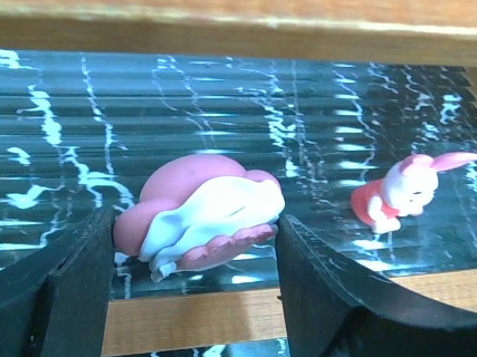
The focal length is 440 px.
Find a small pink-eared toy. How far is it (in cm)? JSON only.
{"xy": [407, 189], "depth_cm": 16.9}
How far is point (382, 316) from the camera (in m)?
0.066
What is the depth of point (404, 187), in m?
0.169
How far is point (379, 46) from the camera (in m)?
0.063
